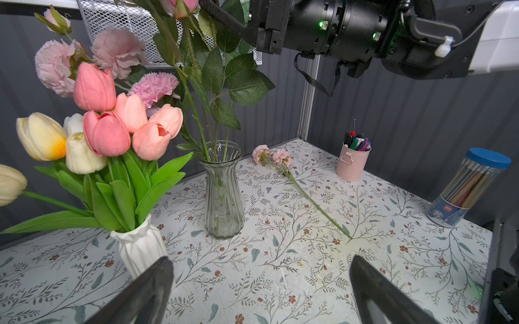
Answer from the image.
[INFO] left-right and up-down from the gripper's centerline to the small pink bloom at (117, 47): Left: 0.20 meters and up: 0.11 meters
[INFO] axial distance tip to the small pink bloom at (117, 47): 0.24 meters
[INFO] the white vase along-axis distance ahead of gripper: 0.12 meters
